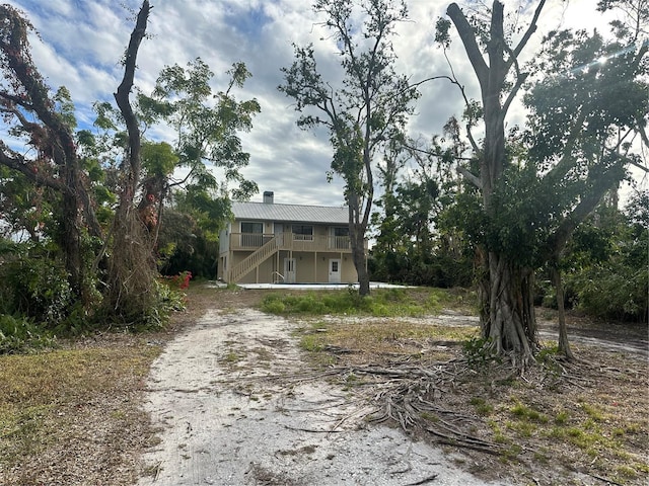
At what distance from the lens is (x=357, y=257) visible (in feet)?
54.5

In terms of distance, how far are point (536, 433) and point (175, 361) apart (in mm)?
5025

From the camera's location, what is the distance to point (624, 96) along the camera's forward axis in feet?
18.7

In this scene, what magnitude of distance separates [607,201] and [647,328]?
149 inches

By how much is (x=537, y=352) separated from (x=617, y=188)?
8.83 feet

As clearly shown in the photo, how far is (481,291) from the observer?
6.96m

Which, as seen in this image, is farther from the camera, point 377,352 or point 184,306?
point 184,306

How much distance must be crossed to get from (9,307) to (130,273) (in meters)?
2.23

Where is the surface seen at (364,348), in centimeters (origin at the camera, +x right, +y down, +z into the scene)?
(71, 189, 745)

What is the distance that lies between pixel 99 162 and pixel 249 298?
817cm

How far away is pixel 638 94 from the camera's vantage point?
18.6ft

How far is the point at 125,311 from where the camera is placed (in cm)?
938

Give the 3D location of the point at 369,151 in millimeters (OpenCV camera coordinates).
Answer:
(1739, -3537, 16094)

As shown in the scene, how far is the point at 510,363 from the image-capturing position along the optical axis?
5883mm

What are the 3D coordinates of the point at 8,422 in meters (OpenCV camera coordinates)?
(-2.83, 1.61, 3.74)

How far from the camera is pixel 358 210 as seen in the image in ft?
54.5

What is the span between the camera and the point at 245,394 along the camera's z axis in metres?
4.78

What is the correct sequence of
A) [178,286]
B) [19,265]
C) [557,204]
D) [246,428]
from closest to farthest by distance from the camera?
[246,428]
[557,204]
[19,265]
[178,286]

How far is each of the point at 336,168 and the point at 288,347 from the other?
7.48 m

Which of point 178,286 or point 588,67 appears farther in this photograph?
point 178,286

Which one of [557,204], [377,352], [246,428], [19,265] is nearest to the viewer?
[246,428]

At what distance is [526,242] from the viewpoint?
5.85 metres
